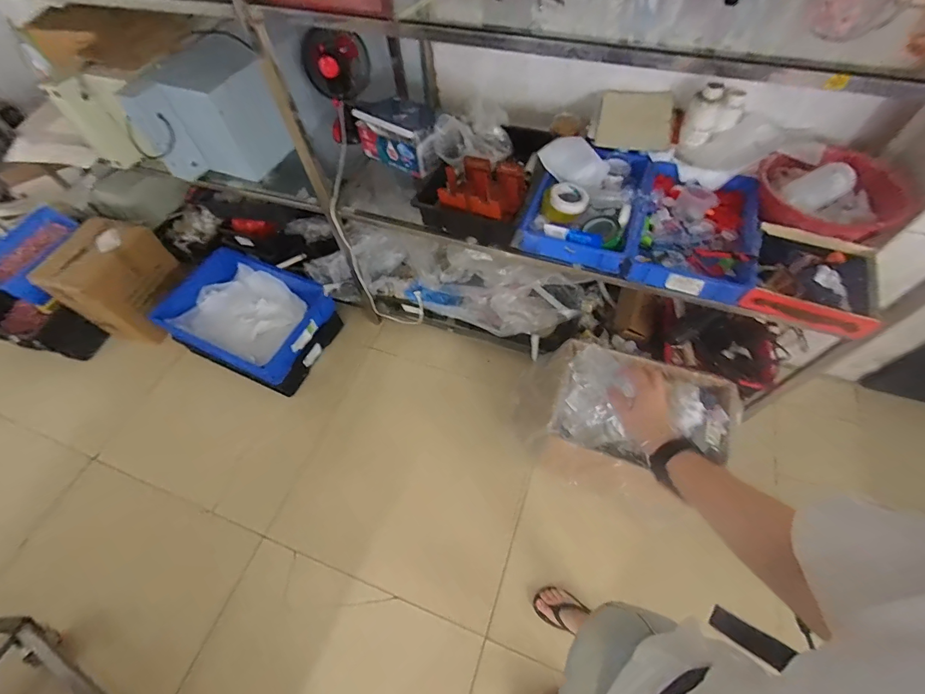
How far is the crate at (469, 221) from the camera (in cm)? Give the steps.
Edge pixels: (511, 125), (464, 241)
Physical size: about 36.6 cm
Size in pixels = sqrt((511 - 464)^2 + (241 - 125)^2) = 125 px
Focal length: about 400 px
Distance = focal length * physical size / size in pixels = 400 * 36.6 / 125 = 117.1 cm
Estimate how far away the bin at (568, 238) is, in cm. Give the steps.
Edge pixels: (588, 143), (560, 263)
Physical size: about 34.2 cm
Size in pixels = sqrt((588 - 560)^2 + (263 - 143)^2) = 123 px
Distance = focal length * physical size / size in pixels = 400 * 34.2 / 123 = 111.2 cm
